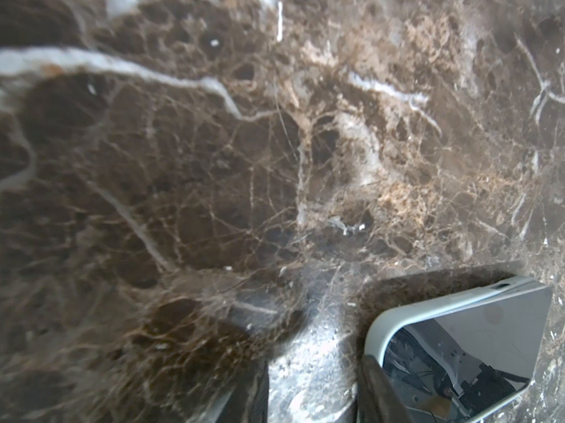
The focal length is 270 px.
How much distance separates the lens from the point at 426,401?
0.12 m

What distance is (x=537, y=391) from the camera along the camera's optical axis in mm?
191

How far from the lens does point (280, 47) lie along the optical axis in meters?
0.10

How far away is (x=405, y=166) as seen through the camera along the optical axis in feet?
0.41

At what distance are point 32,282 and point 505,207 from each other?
0.22 meters

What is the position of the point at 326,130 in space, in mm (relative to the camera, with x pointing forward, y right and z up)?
(107, 18, 30)

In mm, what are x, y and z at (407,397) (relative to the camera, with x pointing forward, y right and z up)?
(116, 58, -80)

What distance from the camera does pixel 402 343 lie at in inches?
4.38

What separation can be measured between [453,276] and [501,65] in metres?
0.12

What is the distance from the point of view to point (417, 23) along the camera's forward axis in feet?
0.40

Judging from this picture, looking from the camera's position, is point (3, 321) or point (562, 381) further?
point (562, 381)

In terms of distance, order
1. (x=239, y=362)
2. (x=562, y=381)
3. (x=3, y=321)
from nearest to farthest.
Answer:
1. (x=3, y=321)
2. (x=239, y=362)
3. (x=562, y=381)

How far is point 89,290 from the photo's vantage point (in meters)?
0.08

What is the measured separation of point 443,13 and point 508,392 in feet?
0.70

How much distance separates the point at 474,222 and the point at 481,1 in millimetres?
114

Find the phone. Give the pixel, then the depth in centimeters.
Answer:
[468,345], 13.5 centimeters

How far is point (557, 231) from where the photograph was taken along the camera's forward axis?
188 mm

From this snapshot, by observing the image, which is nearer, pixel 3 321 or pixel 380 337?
pixel 3 321
